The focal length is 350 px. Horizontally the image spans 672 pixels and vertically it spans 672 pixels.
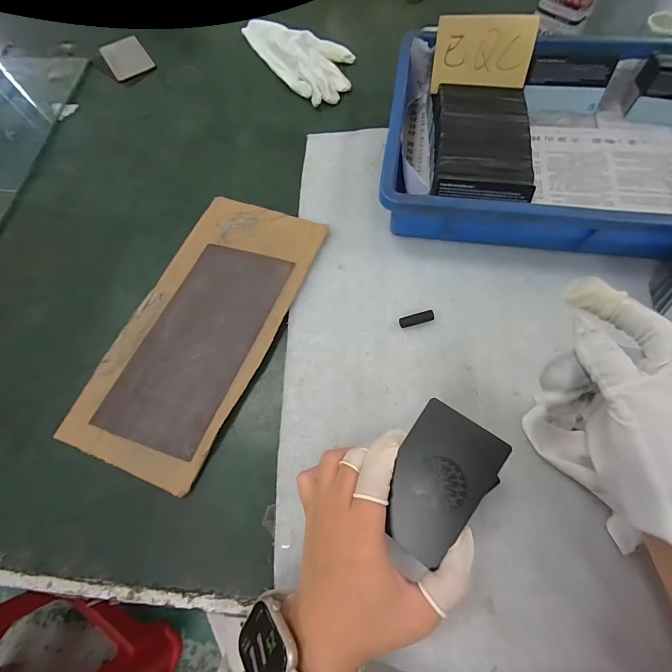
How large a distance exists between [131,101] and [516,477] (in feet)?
2.007

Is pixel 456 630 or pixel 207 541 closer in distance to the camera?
pixel 456 630

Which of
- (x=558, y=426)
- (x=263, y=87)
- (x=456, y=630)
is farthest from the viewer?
(x=263, y=87)

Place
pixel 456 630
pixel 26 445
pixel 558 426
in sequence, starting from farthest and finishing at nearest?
pixel 26 445
pixel 558 426
pixel 456 630

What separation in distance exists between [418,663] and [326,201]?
395 mm

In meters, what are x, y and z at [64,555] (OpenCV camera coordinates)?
(-0.205, 0.165, 0.263)

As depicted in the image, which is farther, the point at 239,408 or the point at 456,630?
the point at 239,408

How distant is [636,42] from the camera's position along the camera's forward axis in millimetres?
359

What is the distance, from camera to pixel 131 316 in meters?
0.334

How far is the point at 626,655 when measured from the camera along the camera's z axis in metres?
0.225

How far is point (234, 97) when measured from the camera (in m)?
0.460

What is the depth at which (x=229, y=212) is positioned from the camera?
1.234 ft

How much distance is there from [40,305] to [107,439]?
0.168 m

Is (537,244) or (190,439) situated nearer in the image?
(190,439)

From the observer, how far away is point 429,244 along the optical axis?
35.2cm

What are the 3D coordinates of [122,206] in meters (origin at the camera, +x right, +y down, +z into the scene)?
(-0.251, -0.151, 0.408)

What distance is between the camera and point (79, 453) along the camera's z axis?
0.951 ft

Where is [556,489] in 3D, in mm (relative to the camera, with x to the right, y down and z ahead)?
(167, 117, 265)

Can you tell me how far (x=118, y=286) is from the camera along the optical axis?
360mm

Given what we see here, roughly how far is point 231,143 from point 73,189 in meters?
0.193

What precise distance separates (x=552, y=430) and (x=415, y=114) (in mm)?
378

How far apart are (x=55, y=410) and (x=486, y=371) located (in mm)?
385

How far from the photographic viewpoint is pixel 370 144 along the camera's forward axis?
39.7 centimetres
